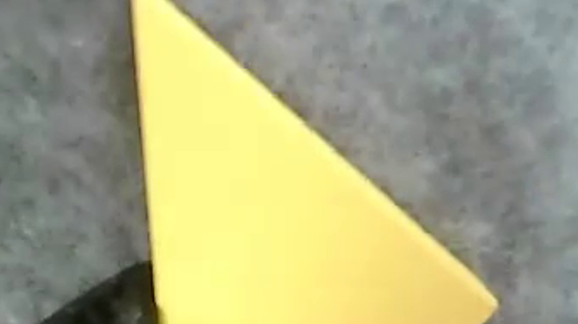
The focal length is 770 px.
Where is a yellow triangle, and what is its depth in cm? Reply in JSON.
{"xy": [311, 302], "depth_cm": 11.2}
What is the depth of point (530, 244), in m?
0.12
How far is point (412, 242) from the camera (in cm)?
11.0
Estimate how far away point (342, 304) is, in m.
0.11
